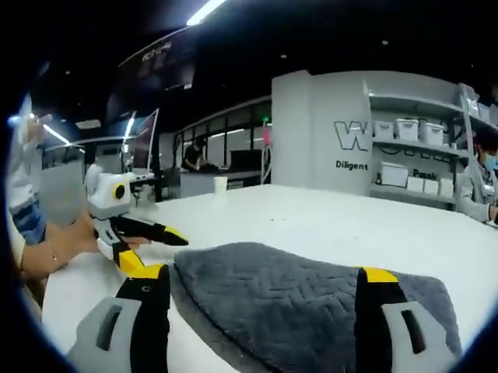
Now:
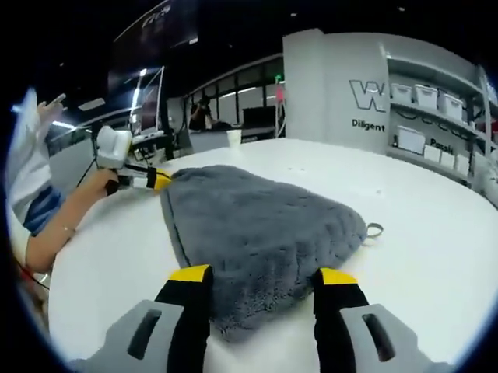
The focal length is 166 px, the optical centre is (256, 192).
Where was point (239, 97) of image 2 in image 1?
[227, 138]
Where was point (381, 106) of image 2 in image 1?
[364, 144]
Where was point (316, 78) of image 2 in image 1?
[302, 121]
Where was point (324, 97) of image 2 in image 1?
[309, 140]
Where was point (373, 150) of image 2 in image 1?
[356, 191]
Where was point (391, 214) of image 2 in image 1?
[367, 259]
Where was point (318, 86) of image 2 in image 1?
[304, 129]
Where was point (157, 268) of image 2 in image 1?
hidden
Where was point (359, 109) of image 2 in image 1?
[342, 150]
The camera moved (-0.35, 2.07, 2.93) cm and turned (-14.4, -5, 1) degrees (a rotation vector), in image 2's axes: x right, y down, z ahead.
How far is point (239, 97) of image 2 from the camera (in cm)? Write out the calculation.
Match in image 1: (227, 138)
Lens distortion: too large to triangulate
Depth by eye ≈ 359.2 cm
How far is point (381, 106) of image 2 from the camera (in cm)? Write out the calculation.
Match in image 1: (364, 144)
Lens distortion: too large to triangulate
Depth by eye ≈ 156.7 cm
